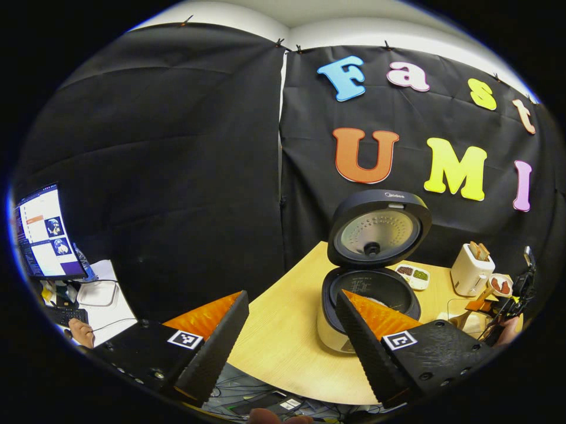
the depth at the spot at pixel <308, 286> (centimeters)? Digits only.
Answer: 60.7
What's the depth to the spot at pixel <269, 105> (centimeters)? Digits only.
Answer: 85.4
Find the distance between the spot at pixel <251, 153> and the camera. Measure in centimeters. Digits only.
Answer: 86.4
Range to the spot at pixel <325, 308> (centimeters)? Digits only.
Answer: 33.1
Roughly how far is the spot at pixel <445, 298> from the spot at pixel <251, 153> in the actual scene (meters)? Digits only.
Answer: 1.086
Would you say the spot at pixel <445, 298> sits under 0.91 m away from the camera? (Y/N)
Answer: Y
